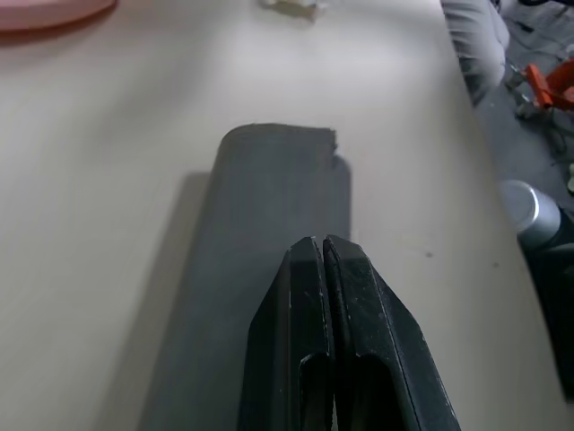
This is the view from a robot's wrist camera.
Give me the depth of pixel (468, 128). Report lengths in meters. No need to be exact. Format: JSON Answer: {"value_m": 0.24}
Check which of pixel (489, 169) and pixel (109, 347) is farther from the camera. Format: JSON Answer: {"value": "pixel (489, 169)"}
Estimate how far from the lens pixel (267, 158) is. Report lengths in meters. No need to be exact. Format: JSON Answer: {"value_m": 0.14}
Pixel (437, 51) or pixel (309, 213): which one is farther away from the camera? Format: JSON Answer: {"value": "pixel (437, 51)"}
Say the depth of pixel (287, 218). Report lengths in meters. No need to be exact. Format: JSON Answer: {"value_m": 0.12}
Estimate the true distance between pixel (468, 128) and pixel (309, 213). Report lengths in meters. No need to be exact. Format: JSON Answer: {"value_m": 0.17}
